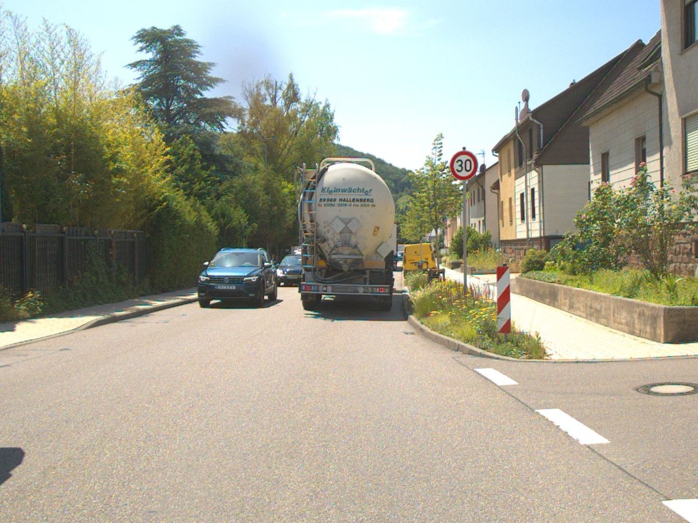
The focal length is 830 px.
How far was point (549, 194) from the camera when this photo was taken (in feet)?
123

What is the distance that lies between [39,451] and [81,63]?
1679cm

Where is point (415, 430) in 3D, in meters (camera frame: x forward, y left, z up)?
(7.18, -0.58, -1.40)

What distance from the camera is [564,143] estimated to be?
37.5 metres

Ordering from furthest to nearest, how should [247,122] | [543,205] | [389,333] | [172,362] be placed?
1. [247,122]
2. [543,205]
3. [389,333]
4. [172,362]

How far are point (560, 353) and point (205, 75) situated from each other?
53.1 metres

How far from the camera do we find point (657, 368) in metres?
9.87

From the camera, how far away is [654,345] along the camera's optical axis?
39.4ft

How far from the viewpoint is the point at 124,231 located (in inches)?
1100

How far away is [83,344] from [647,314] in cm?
962

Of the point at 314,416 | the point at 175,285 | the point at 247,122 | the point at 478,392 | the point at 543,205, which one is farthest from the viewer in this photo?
the point at 247,122

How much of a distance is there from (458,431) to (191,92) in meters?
52.8

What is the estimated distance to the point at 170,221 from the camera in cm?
2879

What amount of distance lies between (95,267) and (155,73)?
40.9 meters

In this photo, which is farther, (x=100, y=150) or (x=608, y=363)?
(x=100, y=150)

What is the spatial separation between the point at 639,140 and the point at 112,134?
50.1 feet

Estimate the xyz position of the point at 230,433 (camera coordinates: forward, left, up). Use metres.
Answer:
(7.15, 1.02, -1.41)

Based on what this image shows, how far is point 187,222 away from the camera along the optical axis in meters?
31.0

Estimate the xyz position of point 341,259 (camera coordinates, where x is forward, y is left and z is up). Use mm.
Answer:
(20612, 183, 45)

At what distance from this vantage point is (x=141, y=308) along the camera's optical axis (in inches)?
862

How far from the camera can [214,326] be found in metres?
18.2

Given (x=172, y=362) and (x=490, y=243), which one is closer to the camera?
(x=172, y=362)

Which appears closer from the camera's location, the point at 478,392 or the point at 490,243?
the point at 478,392
